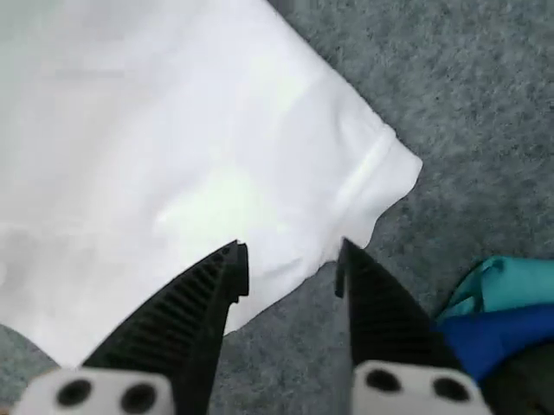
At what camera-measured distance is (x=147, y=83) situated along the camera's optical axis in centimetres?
18.1

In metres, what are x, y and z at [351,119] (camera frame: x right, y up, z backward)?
(0.037, 0.039, -0.184)

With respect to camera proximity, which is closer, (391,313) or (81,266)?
(391,313)

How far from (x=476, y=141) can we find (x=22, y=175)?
0.23 meters

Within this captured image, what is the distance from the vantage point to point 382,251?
217 mm

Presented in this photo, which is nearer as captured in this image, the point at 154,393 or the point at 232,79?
the point at 154,393

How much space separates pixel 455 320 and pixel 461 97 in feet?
0.36

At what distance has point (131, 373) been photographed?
0.08 meters

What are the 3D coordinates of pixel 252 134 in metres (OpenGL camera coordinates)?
(-0.009, 0.033, -0.189)

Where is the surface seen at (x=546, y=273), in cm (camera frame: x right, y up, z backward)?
(14.4, -3.8, -20.6)

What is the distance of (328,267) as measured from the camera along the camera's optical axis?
21.9 cm

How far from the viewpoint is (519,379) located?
6.63 inches

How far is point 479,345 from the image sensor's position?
0.18 m

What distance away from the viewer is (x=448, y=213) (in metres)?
0.21

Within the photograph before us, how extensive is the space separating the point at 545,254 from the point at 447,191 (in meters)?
0.07

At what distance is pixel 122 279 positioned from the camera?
0.22 m

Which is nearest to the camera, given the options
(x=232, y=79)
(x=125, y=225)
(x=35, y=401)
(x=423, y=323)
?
(x=35, y=401)

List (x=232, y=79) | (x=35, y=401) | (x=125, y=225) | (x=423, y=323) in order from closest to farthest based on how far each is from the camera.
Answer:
(x=35, y=401), (x=423, y=323), (x=232, y=79), (x=125, y=225)

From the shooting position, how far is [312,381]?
24.9 cm

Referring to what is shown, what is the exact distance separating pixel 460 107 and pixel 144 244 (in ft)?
0.58

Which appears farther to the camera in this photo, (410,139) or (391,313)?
(410,139)

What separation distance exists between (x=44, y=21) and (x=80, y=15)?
0.02 metres

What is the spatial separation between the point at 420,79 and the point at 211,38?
9.8 cm
